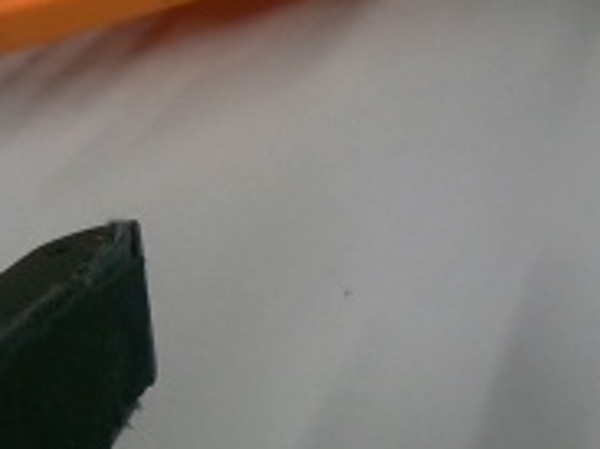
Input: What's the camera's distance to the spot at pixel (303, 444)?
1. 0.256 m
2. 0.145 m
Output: 2. 0.145 m
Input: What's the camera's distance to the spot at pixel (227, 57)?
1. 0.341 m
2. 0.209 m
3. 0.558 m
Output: 2. 0.209 m
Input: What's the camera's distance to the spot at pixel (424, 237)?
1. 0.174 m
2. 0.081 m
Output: 1. 0.174 m
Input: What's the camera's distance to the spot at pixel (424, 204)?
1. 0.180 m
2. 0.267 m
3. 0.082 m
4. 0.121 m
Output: 1. 0.180 m
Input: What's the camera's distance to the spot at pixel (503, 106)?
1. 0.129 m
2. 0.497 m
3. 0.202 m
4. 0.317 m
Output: 3. 0.202 m
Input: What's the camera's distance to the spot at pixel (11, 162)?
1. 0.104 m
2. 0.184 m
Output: 2. 0.184 m
